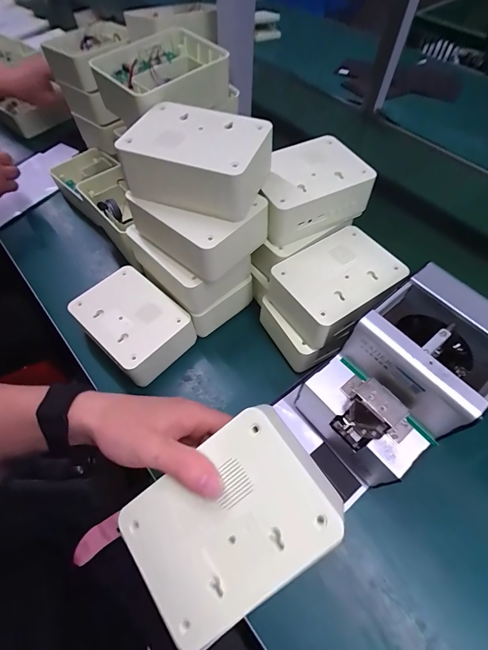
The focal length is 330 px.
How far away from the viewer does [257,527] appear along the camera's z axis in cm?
22.1

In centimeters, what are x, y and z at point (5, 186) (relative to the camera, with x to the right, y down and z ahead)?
(-40.5, -23.6, 55.3)

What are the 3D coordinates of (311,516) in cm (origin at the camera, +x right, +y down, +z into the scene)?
(4.4, 12.7, 21.5)

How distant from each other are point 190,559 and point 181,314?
0.26 meters

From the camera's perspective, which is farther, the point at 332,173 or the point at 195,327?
the point at 195,327

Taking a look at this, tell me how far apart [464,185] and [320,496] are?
88.9 centimetres

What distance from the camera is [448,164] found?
0.80 meters

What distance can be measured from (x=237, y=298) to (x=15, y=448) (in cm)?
29.4

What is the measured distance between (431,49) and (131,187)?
1.17 meters

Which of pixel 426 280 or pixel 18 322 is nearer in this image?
pixel 426 280

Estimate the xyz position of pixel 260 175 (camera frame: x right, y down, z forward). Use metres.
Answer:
(0.018, -0.163, 0.355)

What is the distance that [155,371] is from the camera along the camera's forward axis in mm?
415

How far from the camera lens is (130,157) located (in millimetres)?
319

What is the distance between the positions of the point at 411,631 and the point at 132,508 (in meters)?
0.29

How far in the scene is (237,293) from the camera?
448 millimetres

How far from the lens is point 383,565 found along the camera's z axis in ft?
1.09

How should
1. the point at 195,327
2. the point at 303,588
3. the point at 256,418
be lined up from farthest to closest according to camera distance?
the point at 195,327, the point at 303,588, the point at 256,418

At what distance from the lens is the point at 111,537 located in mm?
436

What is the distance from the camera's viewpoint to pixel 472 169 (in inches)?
30.75

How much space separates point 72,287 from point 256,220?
1.075ft

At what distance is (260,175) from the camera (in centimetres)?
35.5

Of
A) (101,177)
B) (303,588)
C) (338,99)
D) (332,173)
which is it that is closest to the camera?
(303,588)

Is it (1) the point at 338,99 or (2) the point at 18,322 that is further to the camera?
(1) the point at 338,99
